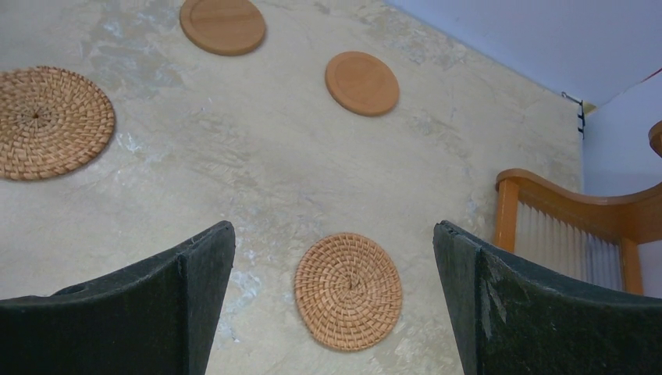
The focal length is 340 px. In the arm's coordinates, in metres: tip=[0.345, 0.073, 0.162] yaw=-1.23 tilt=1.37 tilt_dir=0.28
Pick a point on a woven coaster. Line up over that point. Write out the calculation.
Woven coaster: at (348, 289)
Going straight down, the gripper lands at: (286, 290)
Gap right in the image: about 0.053 m
Gap up in the image: about 0.002 m
Image right, in the arm's axes = (cos(yaw), sin(yaw)) = (cos(-1.23), sin(-1.23)) = (0.334, -0.942)
Image up, in the arm's axes = (-sin(yaw), cos(yaw)) = (0.942, 0.334)
Move = gap right * image right + gap up * image up = 0.053 * (0.334, -0.942) + 0.002 * (0.942, 0.334) = (0.020, -0.049) m
Target = tip + move = (0.345, 0.073) + (0.020, -0.049) = (0.365, 0.024) m
Length of the move = sqrt(0.020^2 + (-0.049)^2) = 0.053 m
Lined up before the move (within 0.02 m)? 0.053 >= 0.02, so no
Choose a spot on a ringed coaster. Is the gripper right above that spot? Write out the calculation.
Ringed coaster: at (224, 26)
Going straight down, the gripper lands at: (286, 290)
Gap right in the image: about -0.088 m
Gap up in the image: about 0.273 m
Image right, in the arm's axes = (cos(yaw), sin(yaw)) = (cos(-1.23), sin(-1.23)) = (0.334, -0.942)
Image up, in the arm's axes = (-sin(yaw), cos(yaw)) = (0.942, 0.334)
Move = gap right * image right + gap up * image up = -0.088 * (0.334, -0.942) + 0.273 * (0.942, 0.334) = (0.228, 0.174) m
Target = tip + move = (0.345, 0.073) + (0.228, 0.174) = (0.573, 0.247) m
Length of the move = sqrt(0.228^2 + 0.174^2) = 0.287 m
Lined up (within 0.02 m)? 0.287 >= 0.02, so no
